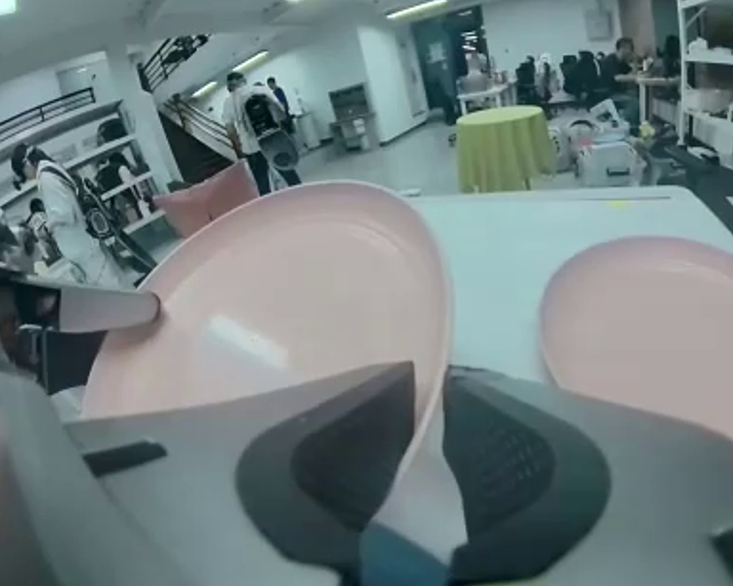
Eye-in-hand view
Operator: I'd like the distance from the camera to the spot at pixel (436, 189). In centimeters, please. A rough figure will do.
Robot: ~269 cm
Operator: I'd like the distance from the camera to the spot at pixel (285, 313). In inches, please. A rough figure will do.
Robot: ~7 in
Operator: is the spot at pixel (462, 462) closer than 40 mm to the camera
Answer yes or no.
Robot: no
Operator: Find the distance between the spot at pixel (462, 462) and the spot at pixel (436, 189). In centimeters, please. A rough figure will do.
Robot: ~289 cm
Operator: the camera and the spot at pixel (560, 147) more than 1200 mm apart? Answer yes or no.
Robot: yes
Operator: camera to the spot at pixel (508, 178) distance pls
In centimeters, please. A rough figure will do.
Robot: ~152 cm
